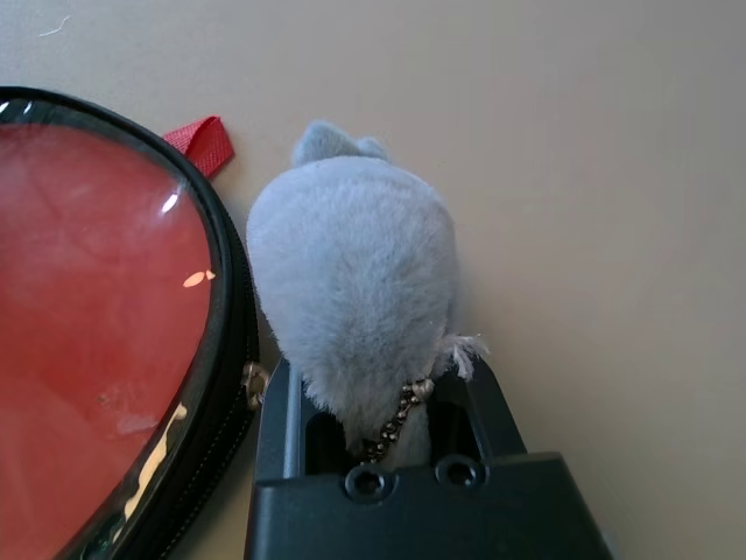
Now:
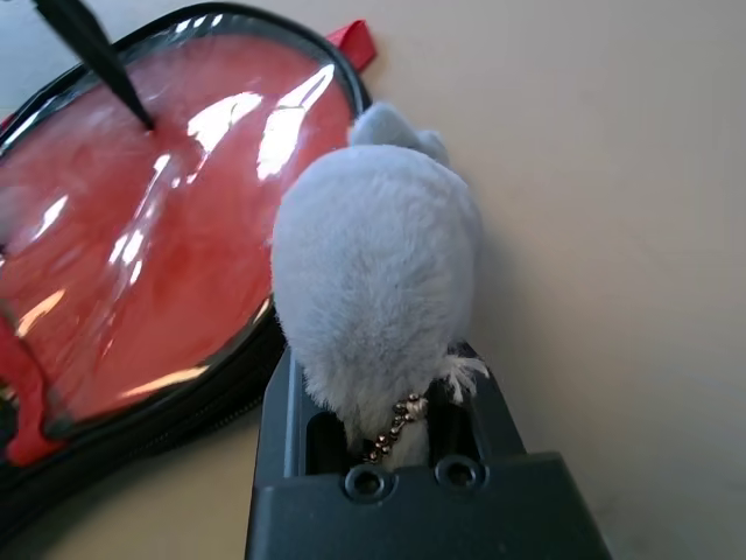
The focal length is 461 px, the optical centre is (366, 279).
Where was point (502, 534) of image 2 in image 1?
on the gripper
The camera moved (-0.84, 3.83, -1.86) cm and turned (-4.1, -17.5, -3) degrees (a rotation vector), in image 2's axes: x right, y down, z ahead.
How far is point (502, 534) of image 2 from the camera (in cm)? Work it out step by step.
Match in image 1: it moves with the camera, so can't triangulate
Estimated depth ~ 5.9 cm
